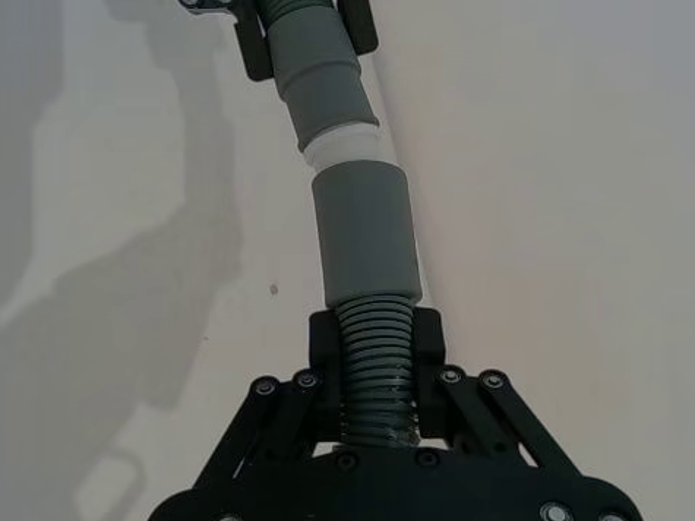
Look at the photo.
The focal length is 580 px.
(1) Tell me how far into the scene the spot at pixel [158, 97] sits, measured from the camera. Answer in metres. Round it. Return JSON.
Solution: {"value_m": 0.28}
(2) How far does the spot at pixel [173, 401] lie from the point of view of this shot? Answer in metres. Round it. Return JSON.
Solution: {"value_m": 0.27}
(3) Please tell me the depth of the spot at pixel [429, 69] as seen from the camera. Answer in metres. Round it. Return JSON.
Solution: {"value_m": 0.42}
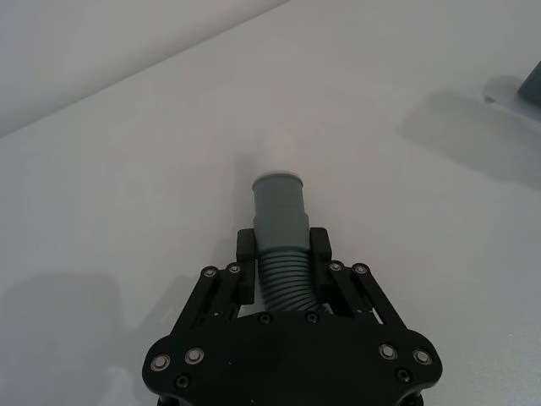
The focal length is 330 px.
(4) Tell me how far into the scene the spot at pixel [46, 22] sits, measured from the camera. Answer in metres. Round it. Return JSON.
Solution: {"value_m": 0.22}
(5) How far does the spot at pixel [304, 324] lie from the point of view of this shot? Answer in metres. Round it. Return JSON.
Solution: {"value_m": 0.11}
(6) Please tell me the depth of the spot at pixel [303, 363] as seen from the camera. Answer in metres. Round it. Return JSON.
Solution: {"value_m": 0.09}
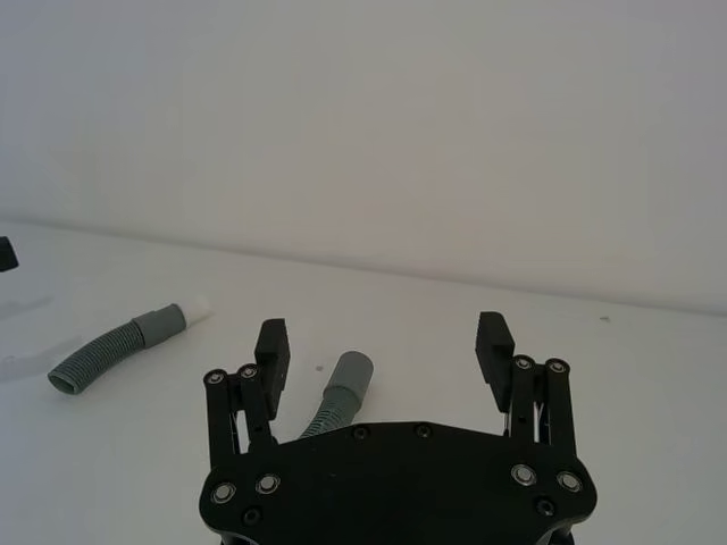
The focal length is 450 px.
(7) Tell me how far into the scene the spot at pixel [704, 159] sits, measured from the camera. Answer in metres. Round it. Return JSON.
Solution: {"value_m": 0.38}
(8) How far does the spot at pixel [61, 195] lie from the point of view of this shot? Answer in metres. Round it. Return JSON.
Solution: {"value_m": 0.55}
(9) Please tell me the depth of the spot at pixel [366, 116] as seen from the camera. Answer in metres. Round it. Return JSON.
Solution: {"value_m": 0.42}
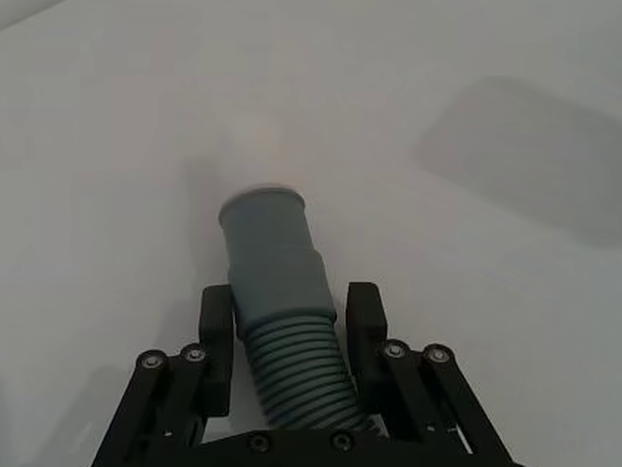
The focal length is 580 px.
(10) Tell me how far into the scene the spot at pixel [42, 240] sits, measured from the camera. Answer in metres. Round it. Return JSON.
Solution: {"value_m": 0.19}
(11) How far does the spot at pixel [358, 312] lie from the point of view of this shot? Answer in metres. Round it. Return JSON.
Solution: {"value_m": 0.16}
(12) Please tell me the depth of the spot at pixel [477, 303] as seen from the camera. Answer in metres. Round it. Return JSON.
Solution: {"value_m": 0.18}
